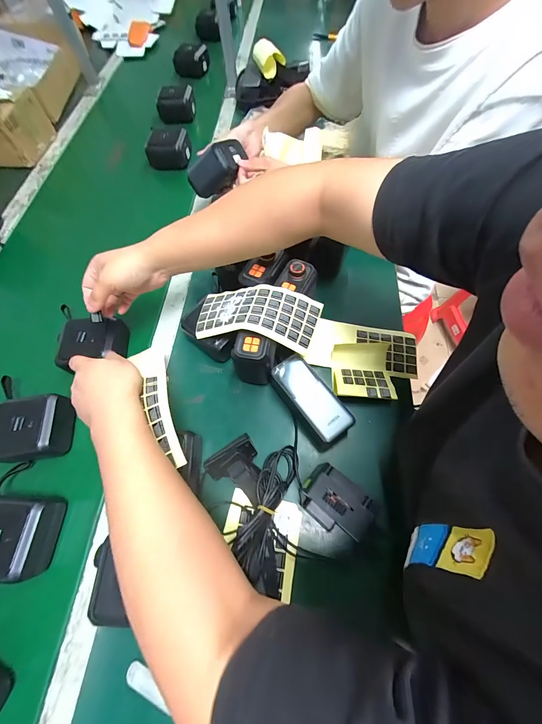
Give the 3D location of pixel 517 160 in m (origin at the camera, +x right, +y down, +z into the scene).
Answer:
(0.167, -0.137, 0.189)

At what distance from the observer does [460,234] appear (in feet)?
0.721

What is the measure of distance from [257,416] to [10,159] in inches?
34.62

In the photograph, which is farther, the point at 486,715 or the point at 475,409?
the point at 475,409

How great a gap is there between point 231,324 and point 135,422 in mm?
172

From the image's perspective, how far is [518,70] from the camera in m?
0.337

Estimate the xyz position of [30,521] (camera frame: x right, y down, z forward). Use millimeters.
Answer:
(-296, 197, 344)

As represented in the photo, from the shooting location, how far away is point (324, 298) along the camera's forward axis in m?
0.568

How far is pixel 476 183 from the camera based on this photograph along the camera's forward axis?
20.6cm

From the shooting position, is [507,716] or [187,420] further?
[187,420]

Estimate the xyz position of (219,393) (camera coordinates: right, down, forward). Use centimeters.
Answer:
(-8.2, 5.1, 44.9)

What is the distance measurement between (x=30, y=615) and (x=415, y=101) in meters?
0.952

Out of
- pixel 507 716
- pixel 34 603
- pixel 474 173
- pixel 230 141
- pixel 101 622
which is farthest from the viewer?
pixel 230 141

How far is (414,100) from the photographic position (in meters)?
0.452

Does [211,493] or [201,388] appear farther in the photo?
[201,388]

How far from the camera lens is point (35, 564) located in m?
0.338

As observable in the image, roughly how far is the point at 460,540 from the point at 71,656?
1.441 feet

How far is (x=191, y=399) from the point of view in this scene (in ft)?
1.453

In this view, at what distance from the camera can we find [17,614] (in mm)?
371

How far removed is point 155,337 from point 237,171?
1.112ft

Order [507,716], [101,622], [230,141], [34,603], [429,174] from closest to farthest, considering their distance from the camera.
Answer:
[507,716] < [429,174] < [101,622] < [34,603] < [230,141]

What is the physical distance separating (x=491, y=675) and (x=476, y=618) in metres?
0.032

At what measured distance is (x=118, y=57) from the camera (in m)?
0.985
